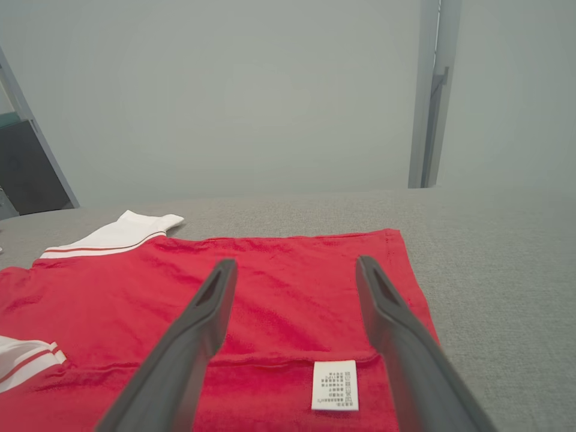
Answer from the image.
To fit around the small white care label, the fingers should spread 2.6 cm.
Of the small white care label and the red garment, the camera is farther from the red garment.
